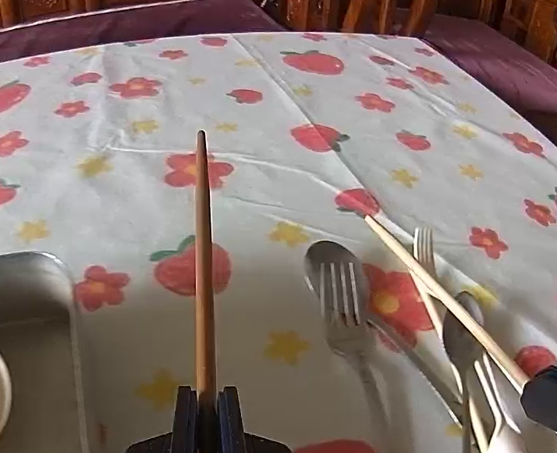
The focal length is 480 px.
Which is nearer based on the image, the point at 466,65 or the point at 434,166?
the point at 434,166

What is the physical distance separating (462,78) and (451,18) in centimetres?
84.3

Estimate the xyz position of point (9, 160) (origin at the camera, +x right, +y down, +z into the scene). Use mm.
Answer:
(-230, -63, 367)

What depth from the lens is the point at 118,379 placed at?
0.232 m

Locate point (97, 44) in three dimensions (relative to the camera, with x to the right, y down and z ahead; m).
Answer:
(-0.348, -0.376, 0.869)

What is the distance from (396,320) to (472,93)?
429 millimetres

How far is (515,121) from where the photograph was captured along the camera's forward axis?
0.553m

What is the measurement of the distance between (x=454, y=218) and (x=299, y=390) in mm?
209

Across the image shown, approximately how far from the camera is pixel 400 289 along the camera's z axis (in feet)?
1.012

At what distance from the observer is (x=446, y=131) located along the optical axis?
49.1 centimetres

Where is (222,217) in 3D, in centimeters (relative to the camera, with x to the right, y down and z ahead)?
(-3.9, -0.6, 33.8)

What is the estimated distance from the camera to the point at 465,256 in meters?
0.343

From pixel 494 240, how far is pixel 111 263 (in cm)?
29.2

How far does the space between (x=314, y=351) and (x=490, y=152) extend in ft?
1.082

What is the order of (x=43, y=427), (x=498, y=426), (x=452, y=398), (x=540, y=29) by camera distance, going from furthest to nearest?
(x=540, y=29), (x=452, y=398), (x=498, y=426), (x=43, y=427)

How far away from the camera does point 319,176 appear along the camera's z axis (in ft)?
1.282

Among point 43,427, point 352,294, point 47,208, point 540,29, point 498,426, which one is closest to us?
point 43,427

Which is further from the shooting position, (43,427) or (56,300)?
(56,300)

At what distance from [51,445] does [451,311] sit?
23.4 cm

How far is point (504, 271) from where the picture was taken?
0.337m

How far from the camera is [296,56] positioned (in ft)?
1.946

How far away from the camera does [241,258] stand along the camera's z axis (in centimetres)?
31.0

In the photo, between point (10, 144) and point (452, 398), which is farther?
point (10, 144)
